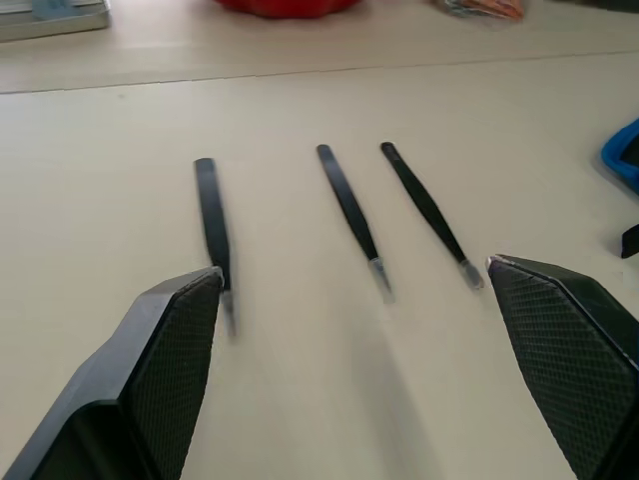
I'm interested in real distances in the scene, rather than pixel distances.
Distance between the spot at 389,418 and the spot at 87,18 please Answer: around 394 millimetres
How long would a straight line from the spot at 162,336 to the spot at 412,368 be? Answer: around 113 millimetres
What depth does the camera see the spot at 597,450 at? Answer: around 63 millimetres
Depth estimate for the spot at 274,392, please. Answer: around 143 millimetres
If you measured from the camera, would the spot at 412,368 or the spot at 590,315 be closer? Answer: the spot at 590,315
